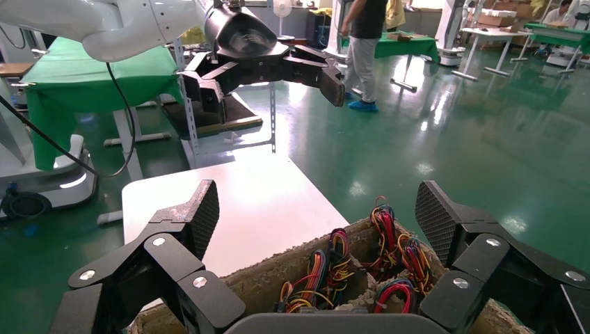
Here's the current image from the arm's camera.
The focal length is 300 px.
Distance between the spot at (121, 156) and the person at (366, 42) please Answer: 2.22 meters
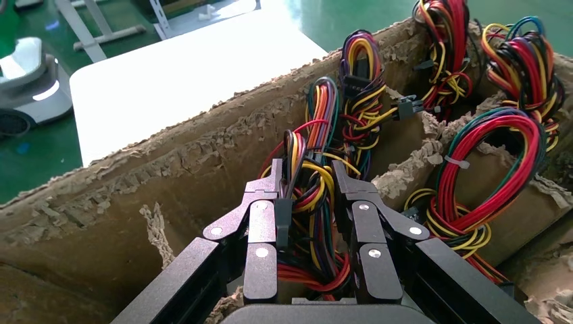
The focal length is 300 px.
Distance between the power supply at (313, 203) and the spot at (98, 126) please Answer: 0.65 meters
